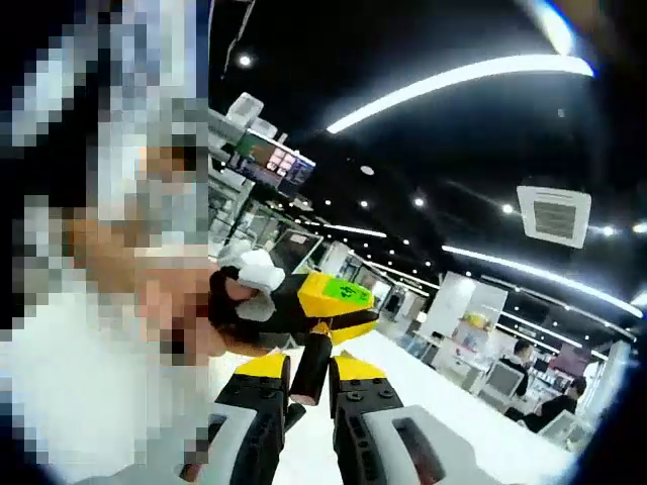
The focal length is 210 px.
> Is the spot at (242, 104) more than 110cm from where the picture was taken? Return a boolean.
True
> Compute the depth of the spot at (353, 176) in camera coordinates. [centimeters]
405.7cm.
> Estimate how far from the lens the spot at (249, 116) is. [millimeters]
2110mm.
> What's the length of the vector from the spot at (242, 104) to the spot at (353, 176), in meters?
2.649m.
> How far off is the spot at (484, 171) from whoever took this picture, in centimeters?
199.5cm.
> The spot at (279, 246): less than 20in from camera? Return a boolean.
False
